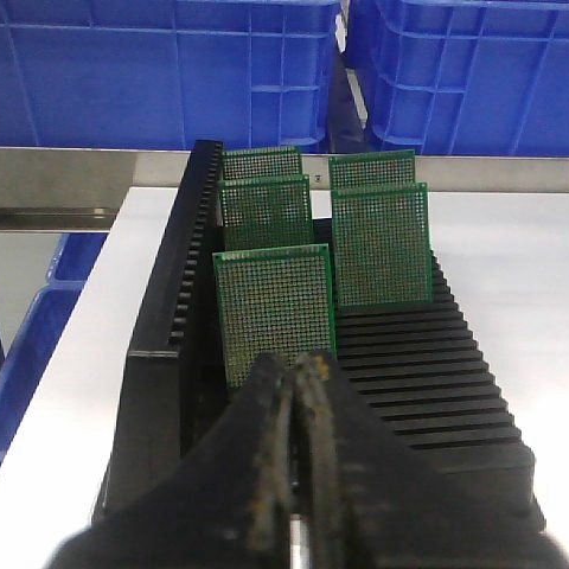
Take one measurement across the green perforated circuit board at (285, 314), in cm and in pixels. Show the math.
True size ≈ 6.0 cm
Endpoints: (220, 321), (333, 309)
Size in pixels = √((333 − 220)² + (321 − 309)²) = 114 px
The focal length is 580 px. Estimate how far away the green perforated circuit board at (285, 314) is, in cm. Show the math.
Depth = focal length × true size / size in pixels = 580 × 6.0 / 114 = 30.5 cm
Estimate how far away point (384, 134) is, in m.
0.581
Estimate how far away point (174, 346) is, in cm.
23.4
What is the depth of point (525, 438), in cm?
32.0
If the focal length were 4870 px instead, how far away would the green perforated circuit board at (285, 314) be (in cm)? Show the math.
Depth = focal length × true size / size in pixels = 4870 × 6.0 / 114 = 256.3 cm
